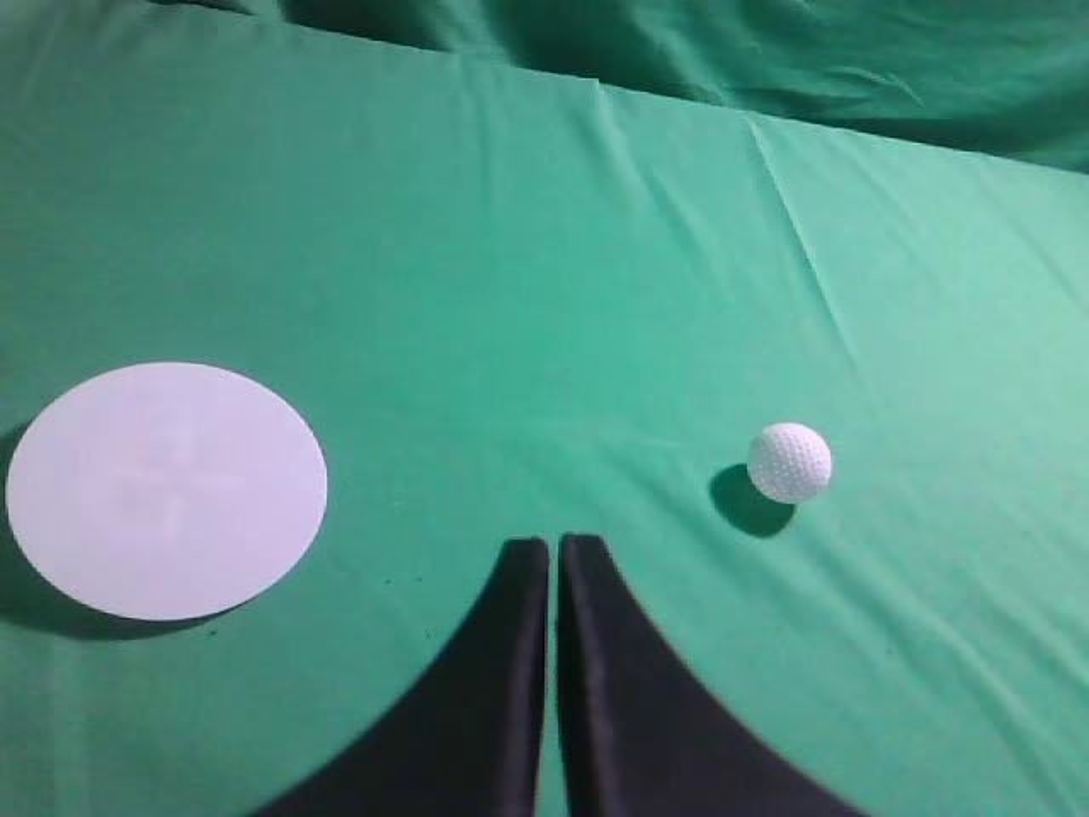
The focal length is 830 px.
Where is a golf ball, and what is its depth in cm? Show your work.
Position in the image: (788, 455)
Edge pixels: (749, 462), (831, 462)
Apparent span = 831 - 749 = 82 px
Actual span: about 3.8 cm
Depth = focal length * actual span / apparent span = 830 * 3.8 / 82 = 38.5 cm
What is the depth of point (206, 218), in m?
0.464
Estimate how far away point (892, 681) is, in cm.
37.2
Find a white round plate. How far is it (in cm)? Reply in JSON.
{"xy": [167, 484], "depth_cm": 34.3}
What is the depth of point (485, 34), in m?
0.674
